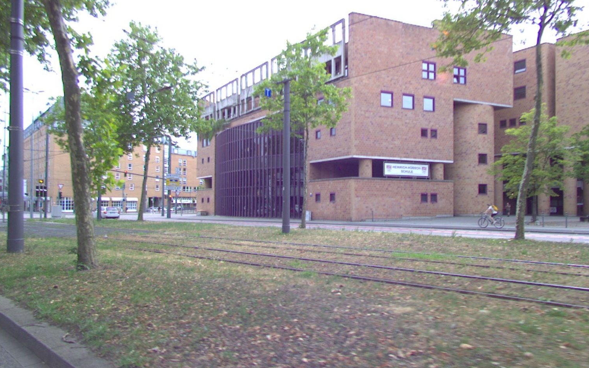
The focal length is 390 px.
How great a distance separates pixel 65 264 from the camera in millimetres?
8068

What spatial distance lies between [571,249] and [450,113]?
3302cm

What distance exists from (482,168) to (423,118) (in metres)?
9.15

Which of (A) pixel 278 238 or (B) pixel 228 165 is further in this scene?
(B) pixel 228 165

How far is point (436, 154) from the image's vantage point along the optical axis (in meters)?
40.6

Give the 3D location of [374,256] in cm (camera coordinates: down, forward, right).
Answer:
(196, 1076, 223)

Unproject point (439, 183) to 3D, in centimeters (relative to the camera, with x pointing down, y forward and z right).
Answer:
(-11, 4060, 1537)

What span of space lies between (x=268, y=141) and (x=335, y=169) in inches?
357

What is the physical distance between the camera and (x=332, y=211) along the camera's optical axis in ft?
129

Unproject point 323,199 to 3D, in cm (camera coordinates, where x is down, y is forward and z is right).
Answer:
(157, 4062, 305)

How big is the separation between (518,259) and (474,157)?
119ft

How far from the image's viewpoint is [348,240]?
15.3m

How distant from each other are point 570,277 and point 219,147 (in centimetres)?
5136

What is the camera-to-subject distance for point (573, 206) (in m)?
43.4

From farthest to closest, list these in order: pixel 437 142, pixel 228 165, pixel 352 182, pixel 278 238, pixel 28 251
pixel 228 165
pixel 437 142
pixel 352 182
pixel 278 238
pixel 28 251

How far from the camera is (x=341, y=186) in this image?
126ft

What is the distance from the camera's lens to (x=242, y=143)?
49.5m

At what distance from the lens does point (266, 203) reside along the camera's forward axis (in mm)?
46298

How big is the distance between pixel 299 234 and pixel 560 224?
2241 centimetres

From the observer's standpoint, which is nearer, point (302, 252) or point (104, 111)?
point (302, 252)

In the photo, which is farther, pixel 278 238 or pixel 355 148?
pixel 355 148

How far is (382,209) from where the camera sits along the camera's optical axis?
38271 millimetres

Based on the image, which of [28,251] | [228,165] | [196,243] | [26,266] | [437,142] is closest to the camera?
[26,266]
